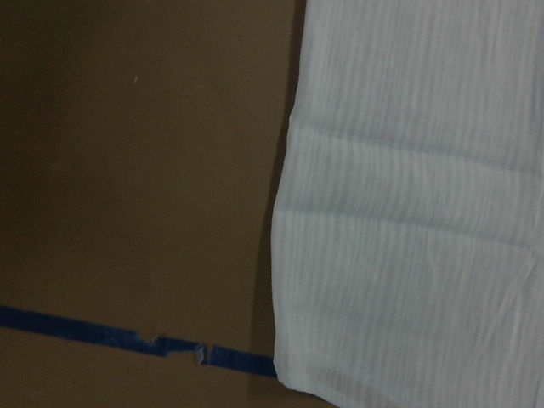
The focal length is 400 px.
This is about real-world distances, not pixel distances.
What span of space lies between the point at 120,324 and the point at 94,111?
106 mm

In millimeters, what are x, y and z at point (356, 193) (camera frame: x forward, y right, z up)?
(212, 45, 7)

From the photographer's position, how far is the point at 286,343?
0.207 m

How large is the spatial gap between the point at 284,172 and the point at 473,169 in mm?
110

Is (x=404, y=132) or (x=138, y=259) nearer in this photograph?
(x=138, y=259)

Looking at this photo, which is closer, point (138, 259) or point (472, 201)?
point (138, 259)

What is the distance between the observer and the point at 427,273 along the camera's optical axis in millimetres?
220

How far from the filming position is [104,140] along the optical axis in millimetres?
197

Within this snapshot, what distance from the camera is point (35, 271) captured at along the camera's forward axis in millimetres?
191

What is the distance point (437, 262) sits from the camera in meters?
0.221

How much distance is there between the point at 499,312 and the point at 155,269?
7.60 inches

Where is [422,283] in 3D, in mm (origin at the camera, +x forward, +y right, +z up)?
(220, 84, -43)

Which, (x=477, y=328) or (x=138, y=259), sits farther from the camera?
(x=477, y=328)

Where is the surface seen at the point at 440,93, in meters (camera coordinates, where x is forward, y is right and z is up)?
(0.224, 0.095, 0.064)

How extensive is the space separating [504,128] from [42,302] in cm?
26.6

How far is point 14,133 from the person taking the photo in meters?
0.190

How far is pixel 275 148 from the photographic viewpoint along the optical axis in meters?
0.210

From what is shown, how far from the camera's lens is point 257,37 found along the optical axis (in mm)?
210

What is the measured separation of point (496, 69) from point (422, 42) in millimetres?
49

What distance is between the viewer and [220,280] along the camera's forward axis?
205mm

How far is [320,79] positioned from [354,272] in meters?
0.106
